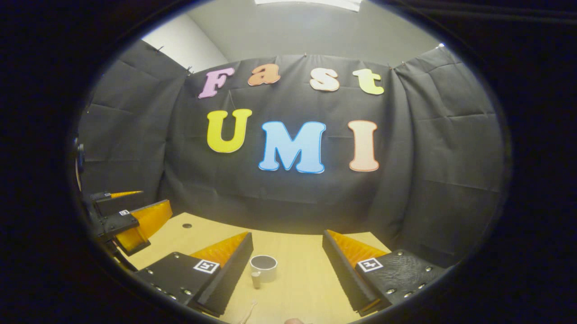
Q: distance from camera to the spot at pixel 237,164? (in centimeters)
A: It's roughly 81.3 cm from the lens.
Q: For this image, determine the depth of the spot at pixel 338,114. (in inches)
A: Roughly 30.2 in from the viewpoint.
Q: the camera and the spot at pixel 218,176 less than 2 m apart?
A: yes
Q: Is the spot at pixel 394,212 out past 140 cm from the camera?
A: no
